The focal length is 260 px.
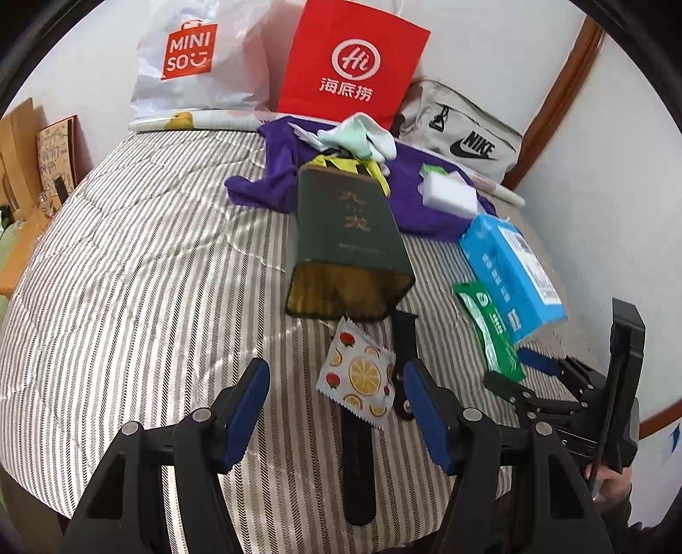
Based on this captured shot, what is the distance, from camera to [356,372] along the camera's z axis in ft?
0.545

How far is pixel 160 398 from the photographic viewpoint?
12.9 cm

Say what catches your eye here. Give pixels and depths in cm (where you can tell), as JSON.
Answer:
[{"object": "yellow pouch", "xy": [375, 171]}, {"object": "black strap", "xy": [401, 354], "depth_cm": 19.9}, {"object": "red paper bag", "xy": [354, 64]}, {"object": "dark green box", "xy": [345, 239], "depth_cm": 16.0}, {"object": "Miniso bag", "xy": [192, 56]}, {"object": "purple cloth", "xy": [277, 171], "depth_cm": 24.3}]

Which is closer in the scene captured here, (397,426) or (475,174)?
(397,426)

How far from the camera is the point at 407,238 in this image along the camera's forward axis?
0.292 meters

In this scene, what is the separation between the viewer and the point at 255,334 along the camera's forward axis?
0.175 m

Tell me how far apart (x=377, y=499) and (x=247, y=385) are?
12.2cm

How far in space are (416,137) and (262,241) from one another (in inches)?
16.74

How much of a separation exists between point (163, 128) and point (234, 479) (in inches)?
18.56

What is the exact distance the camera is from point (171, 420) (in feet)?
0.406

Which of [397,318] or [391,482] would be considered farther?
[397,318]

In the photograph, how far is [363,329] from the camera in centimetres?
20.2

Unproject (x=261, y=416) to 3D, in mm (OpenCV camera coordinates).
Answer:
(-47, 75, 145)

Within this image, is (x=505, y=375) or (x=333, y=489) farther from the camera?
(x=505, y=375)

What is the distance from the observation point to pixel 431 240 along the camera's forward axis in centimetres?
30.7

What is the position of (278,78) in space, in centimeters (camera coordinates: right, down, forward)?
(-11.0, -41.0, 35.9)

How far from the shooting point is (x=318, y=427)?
0.152 metres

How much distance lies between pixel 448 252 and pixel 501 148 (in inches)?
16.38
